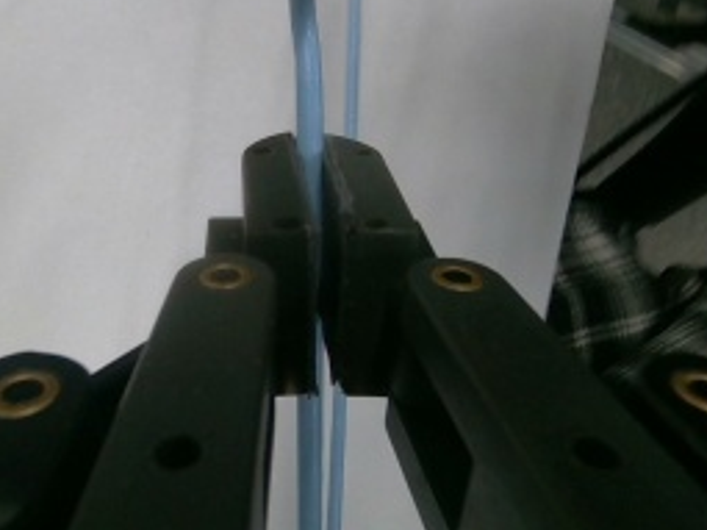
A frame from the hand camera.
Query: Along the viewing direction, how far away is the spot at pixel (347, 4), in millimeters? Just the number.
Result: 318
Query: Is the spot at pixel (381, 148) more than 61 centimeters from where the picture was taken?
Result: nope
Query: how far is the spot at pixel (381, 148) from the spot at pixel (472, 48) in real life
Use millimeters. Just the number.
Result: 91
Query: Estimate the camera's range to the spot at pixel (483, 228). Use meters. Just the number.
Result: 0.310
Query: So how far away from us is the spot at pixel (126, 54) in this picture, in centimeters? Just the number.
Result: 26.4
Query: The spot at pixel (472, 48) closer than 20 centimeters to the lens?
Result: nope
